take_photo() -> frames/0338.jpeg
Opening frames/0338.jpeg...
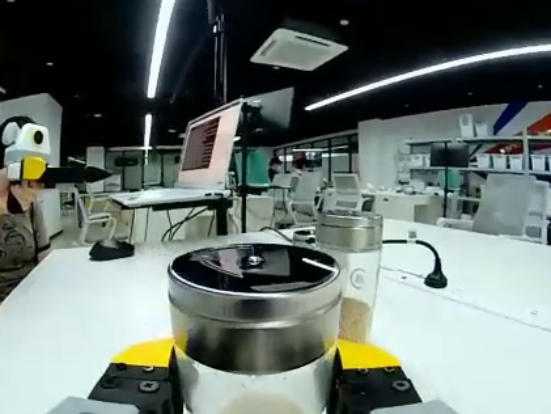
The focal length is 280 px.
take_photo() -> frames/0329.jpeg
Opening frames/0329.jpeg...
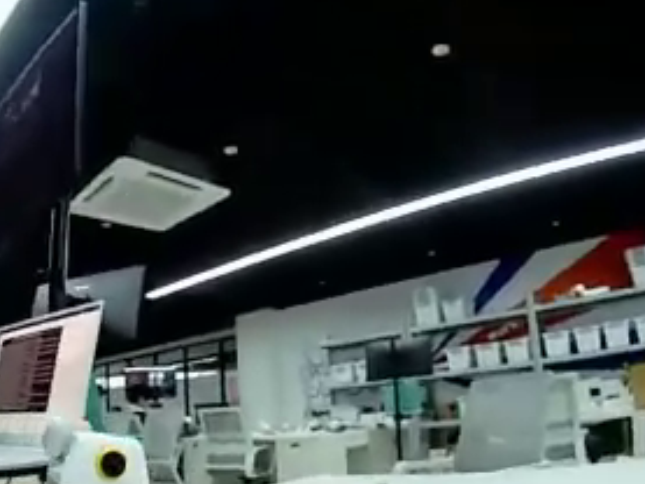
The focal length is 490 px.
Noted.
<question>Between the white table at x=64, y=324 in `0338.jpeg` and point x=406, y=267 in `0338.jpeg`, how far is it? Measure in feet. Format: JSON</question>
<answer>{"result_ft": 1.7}</answer>
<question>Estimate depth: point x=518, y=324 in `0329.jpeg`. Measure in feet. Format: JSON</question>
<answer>{"result_ft": 16.6}</answer>
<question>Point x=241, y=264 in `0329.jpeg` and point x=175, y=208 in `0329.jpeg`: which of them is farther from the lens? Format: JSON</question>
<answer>{"result": "point x=241, y=264 in `0329.jpeg`"}</answer>
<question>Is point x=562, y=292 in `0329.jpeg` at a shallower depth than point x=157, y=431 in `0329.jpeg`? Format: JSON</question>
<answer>{"result": false}</answer>
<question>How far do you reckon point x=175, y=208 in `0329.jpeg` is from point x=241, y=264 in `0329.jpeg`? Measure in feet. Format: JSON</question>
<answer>{"result_ft": 4.4}</answer>
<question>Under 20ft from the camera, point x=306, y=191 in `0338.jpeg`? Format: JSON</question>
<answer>{"result": true}</answer>
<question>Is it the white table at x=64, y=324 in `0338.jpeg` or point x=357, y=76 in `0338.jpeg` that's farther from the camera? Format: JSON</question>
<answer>{"result": "point x=357, y=76 in `0338.jpeg`"}</answer>
